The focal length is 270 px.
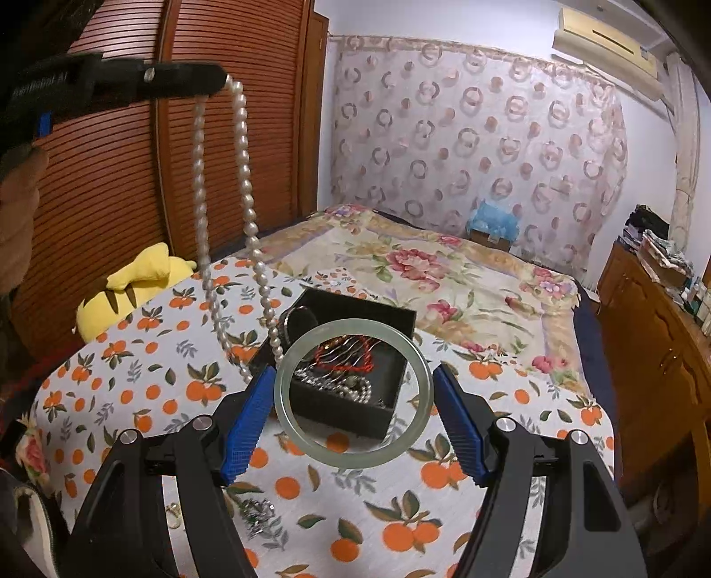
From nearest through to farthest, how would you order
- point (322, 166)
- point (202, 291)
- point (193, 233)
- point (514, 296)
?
point (202, 291) → point (193, 233) → point (514, 296) → point (322, 166)

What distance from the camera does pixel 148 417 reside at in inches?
8.14

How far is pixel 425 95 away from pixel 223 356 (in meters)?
2.078

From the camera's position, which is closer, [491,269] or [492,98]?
[491,269]

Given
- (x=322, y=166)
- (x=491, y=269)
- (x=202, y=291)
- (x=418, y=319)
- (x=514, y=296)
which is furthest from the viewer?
(x=322, y=166)

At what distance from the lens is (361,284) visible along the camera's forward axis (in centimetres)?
93.3

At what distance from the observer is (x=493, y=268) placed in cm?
112.4

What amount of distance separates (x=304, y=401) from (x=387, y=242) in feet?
3.656

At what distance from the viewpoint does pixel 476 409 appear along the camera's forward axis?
81mm

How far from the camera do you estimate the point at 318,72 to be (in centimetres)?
158.8

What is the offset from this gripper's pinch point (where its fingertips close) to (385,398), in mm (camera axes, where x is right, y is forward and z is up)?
(29, 120, -57)

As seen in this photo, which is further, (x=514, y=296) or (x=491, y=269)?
(x=491, y=269)

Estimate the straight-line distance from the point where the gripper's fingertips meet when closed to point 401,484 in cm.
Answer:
13.7

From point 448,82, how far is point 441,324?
176.4 cm

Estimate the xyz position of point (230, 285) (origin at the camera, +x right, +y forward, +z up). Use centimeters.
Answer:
(-19.7, 40.6, 2.4)

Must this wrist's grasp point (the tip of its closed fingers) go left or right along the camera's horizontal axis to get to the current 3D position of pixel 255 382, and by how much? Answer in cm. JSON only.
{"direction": "left", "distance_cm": 3.9}

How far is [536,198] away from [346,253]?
1465mm

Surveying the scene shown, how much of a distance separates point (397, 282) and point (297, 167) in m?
0.802

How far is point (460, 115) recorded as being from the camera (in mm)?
1495

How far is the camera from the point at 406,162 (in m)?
1.868

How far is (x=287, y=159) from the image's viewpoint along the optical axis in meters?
1.179

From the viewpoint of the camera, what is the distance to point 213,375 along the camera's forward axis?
266 millimetres

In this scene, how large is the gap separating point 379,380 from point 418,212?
77.61 inches

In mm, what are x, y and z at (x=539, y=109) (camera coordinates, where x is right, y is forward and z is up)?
(1249, 1178, 1283)

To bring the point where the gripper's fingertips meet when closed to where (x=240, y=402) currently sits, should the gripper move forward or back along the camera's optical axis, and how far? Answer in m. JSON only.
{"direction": "back", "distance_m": 0.044}

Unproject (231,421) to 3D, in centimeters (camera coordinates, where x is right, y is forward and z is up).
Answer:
(-3.9, 7.5, -3.9)

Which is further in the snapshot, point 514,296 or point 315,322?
point 514,296
